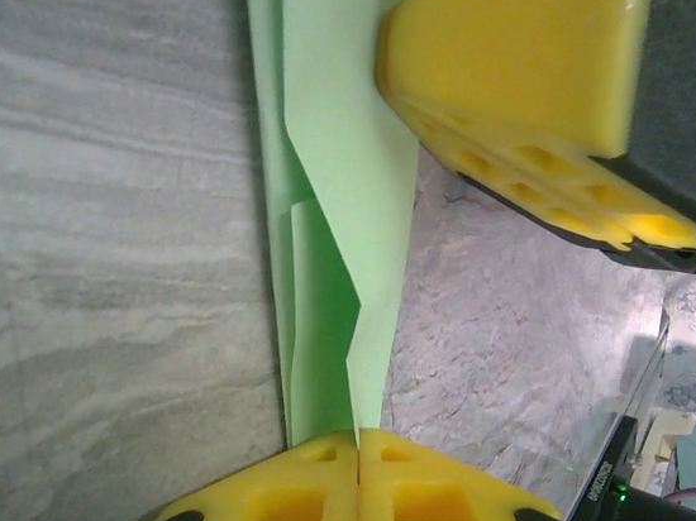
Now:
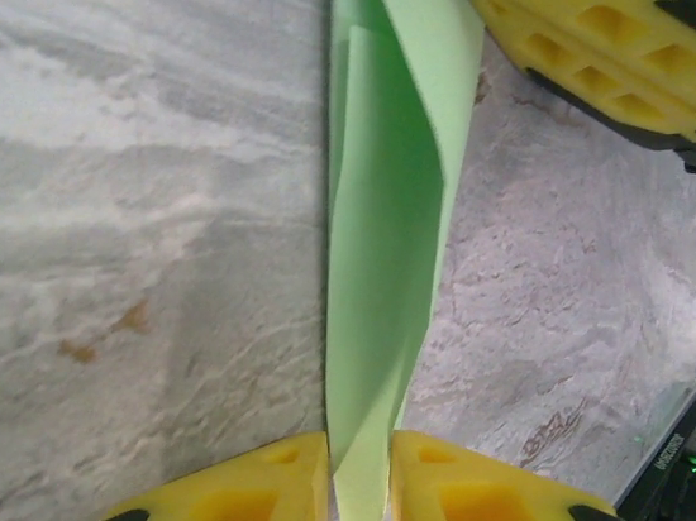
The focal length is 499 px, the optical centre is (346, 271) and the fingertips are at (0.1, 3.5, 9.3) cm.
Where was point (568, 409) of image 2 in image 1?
[508, 475]
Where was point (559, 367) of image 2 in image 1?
[498, 439]
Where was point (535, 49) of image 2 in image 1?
[467, 160]
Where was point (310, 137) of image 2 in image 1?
[231, 294]
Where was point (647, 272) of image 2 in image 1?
[574, 325]
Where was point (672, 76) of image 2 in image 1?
[601, 203]
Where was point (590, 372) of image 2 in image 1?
[527, 433]
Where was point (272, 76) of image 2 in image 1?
[183, 241]
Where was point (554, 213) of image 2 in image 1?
[488, 296]
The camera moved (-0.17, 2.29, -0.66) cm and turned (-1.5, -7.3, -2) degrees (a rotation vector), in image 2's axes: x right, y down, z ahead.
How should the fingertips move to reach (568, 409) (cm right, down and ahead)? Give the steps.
Match in image 1: (508, 475)
Lens distortion: small
Without the rotation = (508, 475) rotated by (1.5, 7.3, 2) degrees = (572, 477)
Shift in y = 477 − 409 = 68 px
Pixels from centre = 477 − 271 = 206 px
Depth = (focal length × move down − pixels from centre × move ahead) ÷ shift = (499 × 2.29 − 206 × (-0.66)) ÷ 68 = (1142.71 − (-135.96)) ÷ 68 = 1278.67 ÷ 68 = 18.8 cm
Right of the camera = (x − centre x) × depth ÷ focal length = (568 − 346) × 18.8 ÷ 499 = 8.4 cm
Down from the camera = (y − centre y) × depth ÷ focal length = (409 − 271) × 18.8 ÷ 499 = 5.2 cm
Offset = (right, down, depth) − fingertips = (8.4, 5.2, 18.8) − (0.1, 3.5, 9.3) = (8.3, 1.7, 9.5) cm
Between the fingers? no
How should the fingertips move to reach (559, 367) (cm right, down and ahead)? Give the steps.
Match in image 1: (498, 439)
Lens distortion: small
Without the rotation = (498, 439) rotated by (1.5, 7.3, 2) degrees = (563, 439)
Shift in y = 439 − 367 = 72 px
Pixels from centre = 439 − 271 = 168 px
Depth = (focal length × move down − pixels from centre × move ahead) ÷ shift = (499 × 2.29 − 168 × (-0.66)) ÷ 72 = (1142.71 − (-110.88)) ÷ 72 = 1253.59 ÷ 72 = 17.4 cm
Right of the camera = (x − centre x) × depth ÷ focal length = (559 − 346) × 17.4 ÷ 499 = 7.4 cm
Down from the camera = (y − centre y) × depth ÷ focal length = (367 − 271) × 17.4 ÷ 499 = 3.3 cm
Offset = (right, down, depth) − fingertips = (7.4, 3.3, 17.4) − (0.1, 3.5, 9.3) = (7.3, -0.2, 8.1) cm
Between the fingers? no
